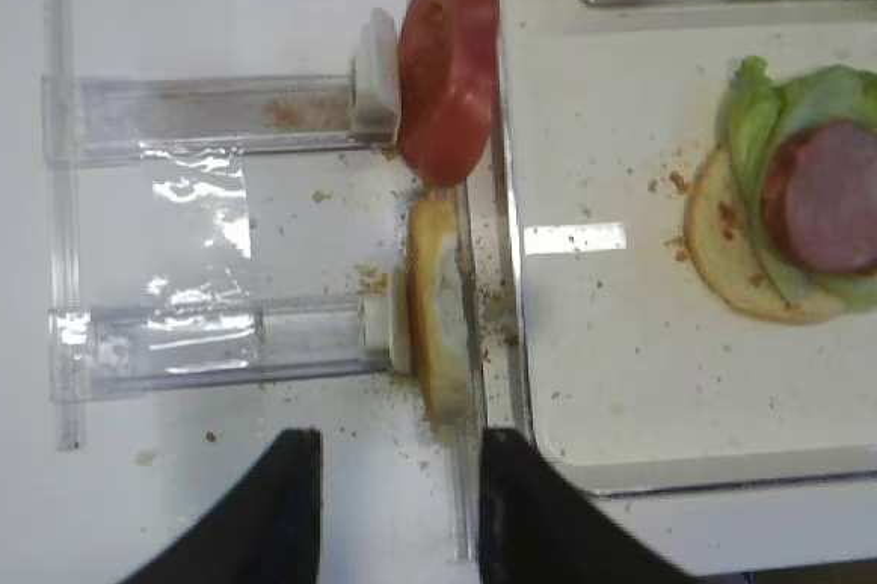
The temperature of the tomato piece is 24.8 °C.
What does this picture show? It shows a view from above of sandwich ingredients, with a piece of tomato and a piece of bread held at clear plastic dispensers and a partly built sandwich on a white tray.
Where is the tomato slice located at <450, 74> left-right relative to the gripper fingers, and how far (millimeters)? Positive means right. +22
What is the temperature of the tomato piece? 24.8 °C
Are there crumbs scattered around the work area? Yes, there are crumbs scattered around.
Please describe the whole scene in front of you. On the left, two clear plastic channels with pale blocks at their ends sit on a white surface, with a red tomato piece by the upper one and a piece of bread by the lower one. On the right is a white tray holding a round piece of bread topped with green lettuce and a pinkish slice of meat. Two dark gripper fingers reach in from the bottom edge, and crumbs are scattered about.
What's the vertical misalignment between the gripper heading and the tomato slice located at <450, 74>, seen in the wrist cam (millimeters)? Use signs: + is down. -51
